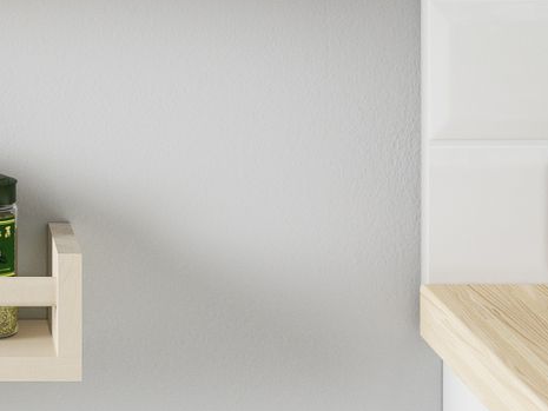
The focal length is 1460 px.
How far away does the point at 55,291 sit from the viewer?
1.40 metres

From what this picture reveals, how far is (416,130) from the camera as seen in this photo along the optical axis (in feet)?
5.31

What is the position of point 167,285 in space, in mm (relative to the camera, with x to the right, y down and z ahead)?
(-115, 87, 1593)

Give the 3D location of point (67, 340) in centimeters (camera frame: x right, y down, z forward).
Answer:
(-20, 13, 140)

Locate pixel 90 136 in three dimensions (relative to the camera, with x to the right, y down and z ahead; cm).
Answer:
(-20, -7, 156)

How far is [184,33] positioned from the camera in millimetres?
1555

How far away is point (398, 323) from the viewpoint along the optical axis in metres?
1.64

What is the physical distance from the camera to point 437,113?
1.58m

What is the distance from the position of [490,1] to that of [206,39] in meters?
0.30

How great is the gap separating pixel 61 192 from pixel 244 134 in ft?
0.68

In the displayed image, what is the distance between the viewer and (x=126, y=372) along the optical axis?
1.60 m

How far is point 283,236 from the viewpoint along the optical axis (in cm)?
161

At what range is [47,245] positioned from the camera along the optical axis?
5.10 ft

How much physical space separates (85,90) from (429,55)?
0.37 m

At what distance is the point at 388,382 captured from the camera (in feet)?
5.40

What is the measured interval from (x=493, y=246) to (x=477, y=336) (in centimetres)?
20

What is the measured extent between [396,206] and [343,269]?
89mm

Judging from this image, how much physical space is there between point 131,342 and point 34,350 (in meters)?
0.18
